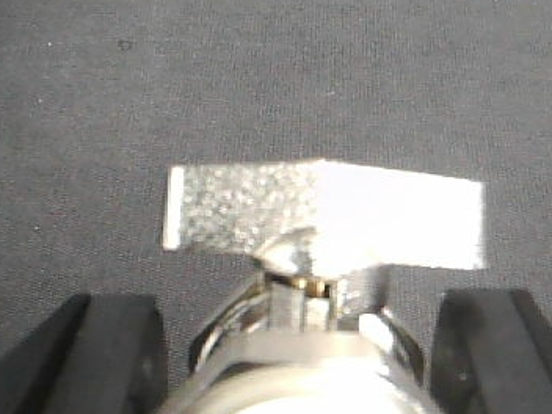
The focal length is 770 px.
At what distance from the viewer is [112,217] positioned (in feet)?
1.304

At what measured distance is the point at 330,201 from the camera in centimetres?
10.1

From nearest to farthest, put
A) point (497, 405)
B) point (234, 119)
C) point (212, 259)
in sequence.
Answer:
point (497, 405) → point (212, 259) → point (234, 119)

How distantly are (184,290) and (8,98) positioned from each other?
0.172m

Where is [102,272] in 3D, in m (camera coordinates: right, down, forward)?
(-0.084, 0.031, 0.382)

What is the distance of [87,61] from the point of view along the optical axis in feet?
1.505

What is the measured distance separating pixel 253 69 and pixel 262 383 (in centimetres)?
37.4

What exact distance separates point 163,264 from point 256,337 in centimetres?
28.5

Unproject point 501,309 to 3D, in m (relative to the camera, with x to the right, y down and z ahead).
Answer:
(0.029, 0.013, 0.102)

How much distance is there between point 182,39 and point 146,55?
0.024 m

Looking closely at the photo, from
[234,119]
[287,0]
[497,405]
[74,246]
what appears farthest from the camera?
[287,0]

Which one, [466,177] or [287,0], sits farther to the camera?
[287,0]

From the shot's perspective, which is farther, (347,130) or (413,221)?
(347,130)

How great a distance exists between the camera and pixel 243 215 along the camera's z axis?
10.4cm

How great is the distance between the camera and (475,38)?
459mm

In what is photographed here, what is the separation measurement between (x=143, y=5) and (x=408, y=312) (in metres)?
0.261

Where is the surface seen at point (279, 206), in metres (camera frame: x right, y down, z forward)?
(0.001, 0.000, 0.102)

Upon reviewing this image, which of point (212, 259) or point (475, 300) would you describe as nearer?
point (475, 300)

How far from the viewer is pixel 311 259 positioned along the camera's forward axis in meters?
0.100

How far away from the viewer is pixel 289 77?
0.446 meters

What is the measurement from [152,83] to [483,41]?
199 mm

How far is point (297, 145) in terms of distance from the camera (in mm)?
420

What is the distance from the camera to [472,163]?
41.1 cm
